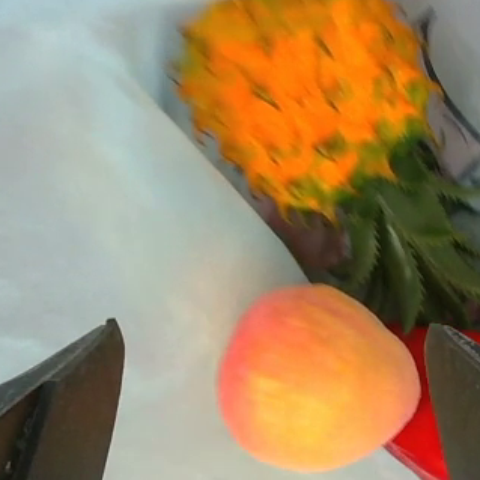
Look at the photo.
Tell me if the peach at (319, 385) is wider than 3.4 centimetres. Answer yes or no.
yes
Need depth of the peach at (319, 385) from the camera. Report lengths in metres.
0.212 metres
